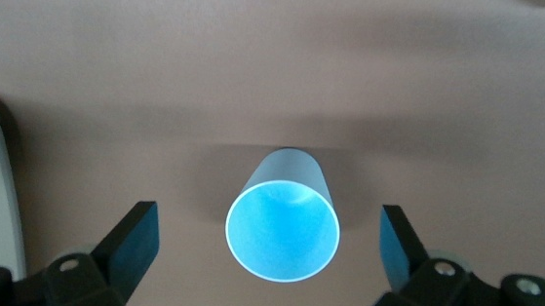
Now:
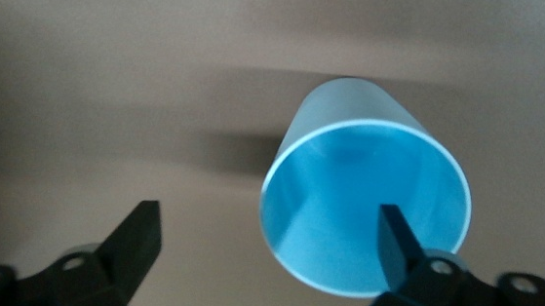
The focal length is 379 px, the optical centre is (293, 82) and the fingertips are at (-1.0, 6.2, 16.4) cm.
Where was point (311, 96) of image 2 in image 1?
[263, 162]
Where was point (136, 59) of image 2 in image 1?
[152, 140]
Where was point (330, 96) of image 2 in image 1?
[276, 160]
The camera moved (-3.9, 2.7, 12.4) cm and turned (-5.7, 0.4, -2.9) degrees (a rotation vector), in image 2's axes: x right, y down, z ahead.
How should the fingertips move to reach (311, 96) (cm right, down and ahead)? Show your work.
Same point in image 1: (263, 162)
Lens distortion: small
Corrected for the turn = (263, 162) rotated by (5.7, -0.4, 2.9) degrees = (258, 122)
Shift in x = 258 - 311 = -53 px
Pixels from centre = 258 - 293 = -35 px
Depth = (focal length * move right - pixels from centre * move ahead) / shift = (379 * (-3.9) - (-35) * 12.4) / (-53) = (-1478.1 - (-434)) / (-53) = -1044.1 / (-53) = 19.7 cm
Right of the camera = (x - centre x) * depth / focal length = (311 - 293) * 19.7 / 379 = 0.9 cm
Down from the camera = (y - centre y) * depth / focal length = (96 - 82) * 19.7 / 379 = 0.7 cm
From the fingertips = (right, down, depth) - fingertips = (0.9, 0.7, 19.7) - (-1.0, 6.2, 16.4) = (1.9, -5.5, 3.3) cm
Is that point where the fingertips would close? no
